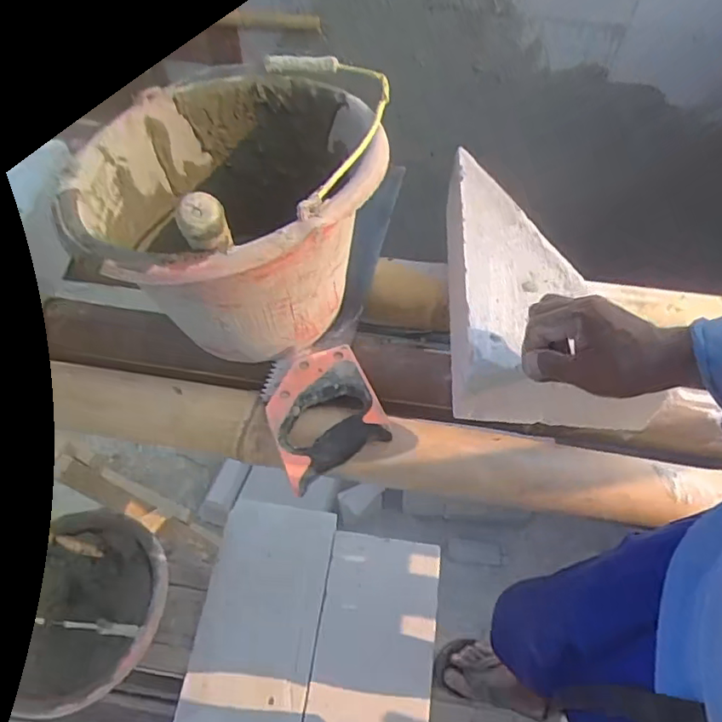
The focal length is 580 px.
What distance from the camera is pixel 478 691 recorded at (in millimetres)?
987

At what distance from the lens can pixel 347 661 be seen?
99.5 cm

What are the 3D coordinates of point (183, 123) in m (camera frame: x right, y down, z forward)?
(-0.187, -0.251, 0.617)

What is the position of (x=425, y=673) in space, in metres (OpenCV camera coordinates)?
(0.111, 0.538, 0.997)

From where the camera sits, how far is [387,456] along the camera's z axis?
585mm

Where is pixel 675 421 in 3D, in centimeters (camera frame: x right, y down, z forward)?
(33.4, 6.4, 61.4)

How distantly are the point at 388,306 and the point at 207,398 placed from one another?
0.823 feet

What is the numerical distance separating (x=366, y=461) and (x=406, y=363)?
12.7 centimetres

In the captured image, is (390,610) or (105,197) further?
(390,610)

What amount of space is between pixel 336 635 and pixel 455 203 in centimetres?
74.9

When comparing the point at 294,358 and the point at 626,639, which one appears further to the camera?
the point at 294,358

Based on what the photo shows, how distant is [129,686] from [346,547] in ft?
1.437

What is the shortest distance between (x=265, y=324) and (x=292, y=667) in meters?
0.685

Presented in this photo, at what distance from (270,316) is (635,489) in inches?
15.57

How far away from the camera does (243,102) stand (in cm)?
62.4

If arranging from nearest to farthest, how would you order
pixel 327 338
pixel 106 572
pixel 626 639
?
pixel 626 639, pixel 327 338, pixel 106 572

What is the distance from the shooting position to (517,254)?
0.609m

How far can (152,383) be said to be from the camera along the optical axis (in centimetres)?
63.3

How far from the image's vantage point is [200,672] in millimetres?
937

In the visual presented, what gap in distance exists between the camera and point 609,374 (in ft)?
1.426

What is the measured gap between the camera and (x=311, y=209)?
0.468m

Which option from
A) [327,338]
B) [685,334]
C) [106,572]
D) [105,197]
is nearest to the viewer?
[685,334]

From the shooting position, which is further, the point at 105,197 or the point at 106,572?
the point at 106,572
